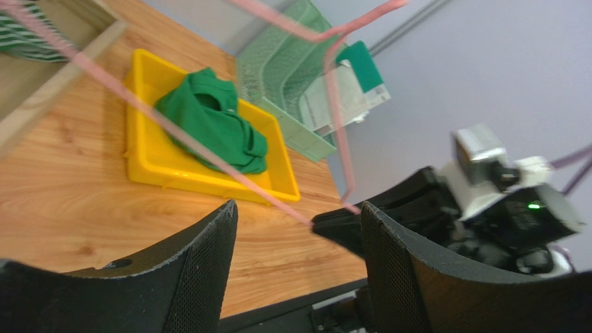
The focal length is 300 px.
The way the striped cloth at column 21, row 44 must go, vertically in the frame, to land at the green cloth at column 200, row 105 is down.
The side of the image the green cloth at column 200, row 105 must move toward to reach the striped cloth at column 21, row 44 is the left.
